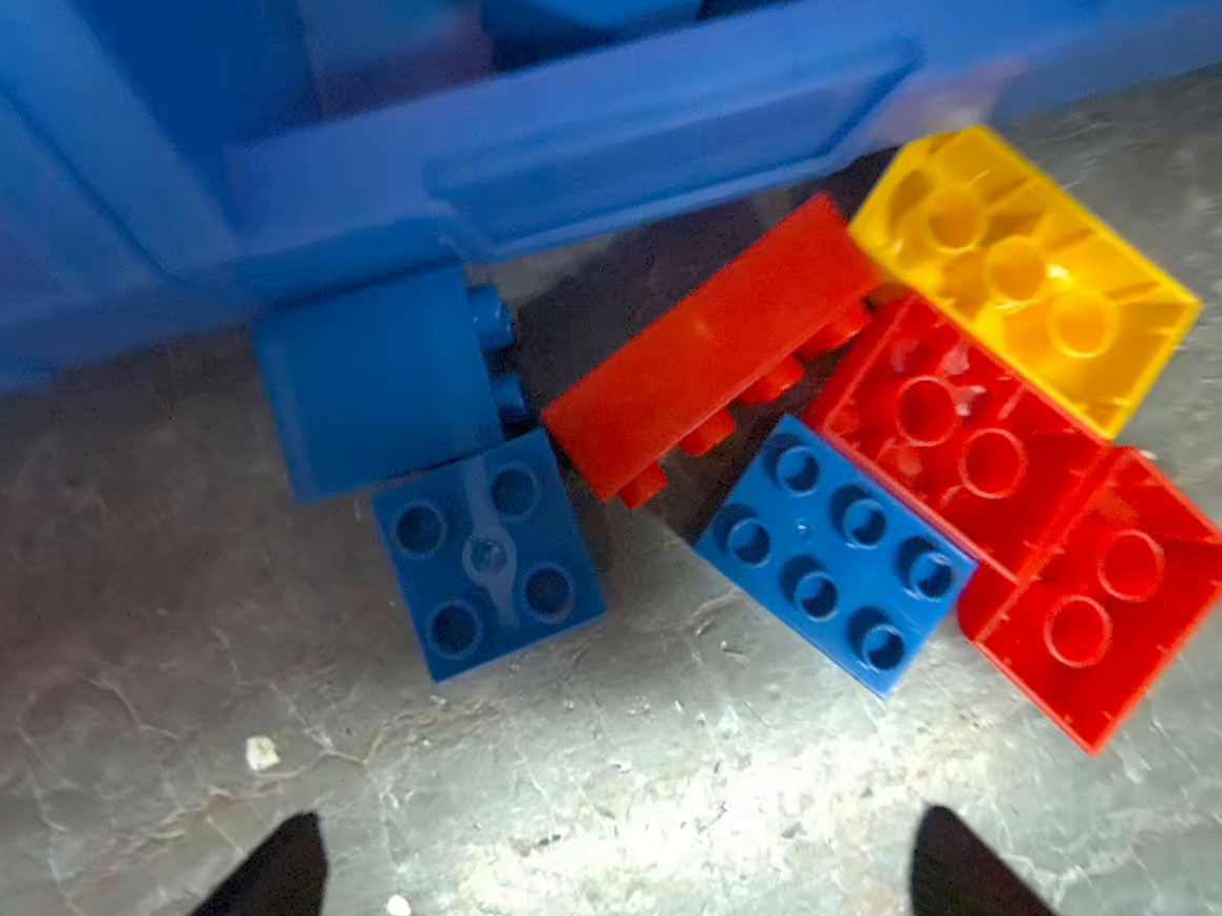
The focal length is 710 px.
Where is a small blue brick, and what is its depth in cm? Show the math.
Location: (824, 548)
Edges: (739, 480), (932, 631)
Size in pixels = √((932 − 739)² + (631 − 480)²) = 245 px
True size ≈ 4.8 cm
Depth = focal length × true size / size in pixels = 710 × 4.8 / 245 = 13.9 cm
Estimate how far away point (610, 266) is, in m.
0.159
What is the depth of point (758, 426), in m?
0.159
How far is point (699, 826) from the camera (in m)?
0.158
